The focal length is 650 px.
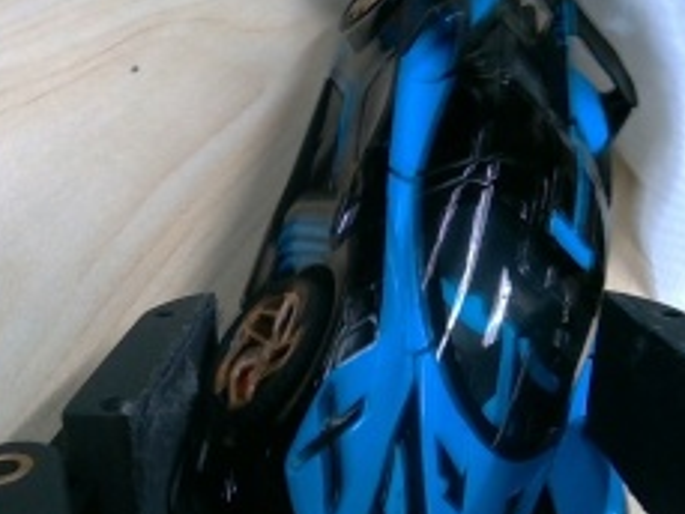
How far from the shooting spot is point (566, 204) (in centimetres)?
8.2

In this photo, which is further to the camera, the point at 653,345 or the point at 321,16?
the point at 321,16

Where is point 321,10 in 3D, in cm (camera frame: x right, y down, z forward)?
(-0.6, -6.8, 18.3)

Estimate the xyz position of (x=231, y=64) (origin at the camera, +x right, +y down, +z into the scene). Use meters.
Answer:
(-0.026, -0.046, 0.157)

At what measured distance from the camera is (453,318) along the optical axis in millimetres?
72

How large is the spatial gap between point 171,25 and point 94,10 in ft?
0.06

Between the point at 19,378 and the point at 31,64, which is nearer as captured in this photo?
the point at 19,378

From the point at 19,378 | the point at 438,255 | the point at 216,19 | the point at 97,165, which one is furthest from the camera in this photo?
the point at 216,19

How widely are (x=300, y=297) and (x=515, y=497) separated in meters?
0.03

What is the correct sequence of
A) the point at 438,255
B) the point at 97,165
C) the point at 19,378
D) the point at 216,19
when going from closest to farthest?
the point at 438,255, the point at 19,378, the point at 97,165, the point at 216,19

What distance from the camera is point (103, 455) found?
6.4 cm

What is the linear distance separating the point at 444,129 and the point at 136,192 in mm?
69

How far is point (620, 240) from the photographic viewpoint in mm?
178

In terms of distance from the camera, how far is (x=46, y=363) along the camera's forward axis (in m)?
0.10

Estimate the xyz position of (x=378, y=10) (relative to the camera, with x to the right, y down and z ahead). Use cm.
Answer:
(0.7, -4.6, 12.5)

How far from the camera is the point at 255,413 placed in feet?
0.24

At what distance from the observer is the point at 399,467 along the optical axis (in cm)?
6.9

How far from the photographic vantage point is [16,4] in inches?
5.57

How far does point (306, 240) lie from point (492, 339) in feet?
0.09

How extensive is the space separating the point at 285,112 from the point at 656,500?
11.3 centimetres

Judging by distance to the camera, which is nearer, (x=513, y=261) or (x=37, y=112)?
(x=513, y=261)

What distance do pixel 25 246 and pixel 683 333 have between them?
0.10 meters

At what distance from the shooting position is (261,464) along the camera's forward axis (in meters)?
0.07
